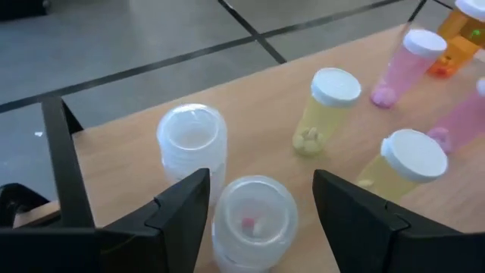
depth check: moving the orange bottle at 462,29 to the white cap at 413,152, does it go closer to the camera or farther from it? closer
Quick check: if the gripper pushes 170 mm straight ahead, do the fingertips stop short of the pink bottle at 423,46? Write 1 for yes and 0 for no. 0
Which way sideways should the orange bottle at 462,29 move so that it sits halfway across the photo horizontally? left
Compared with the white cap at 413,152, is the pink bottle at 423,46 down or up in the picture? up
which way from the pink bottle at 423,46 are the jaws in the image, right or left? left
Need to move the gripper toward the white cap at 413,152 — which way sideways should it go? right
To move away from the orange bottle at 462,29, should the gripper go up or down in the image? down
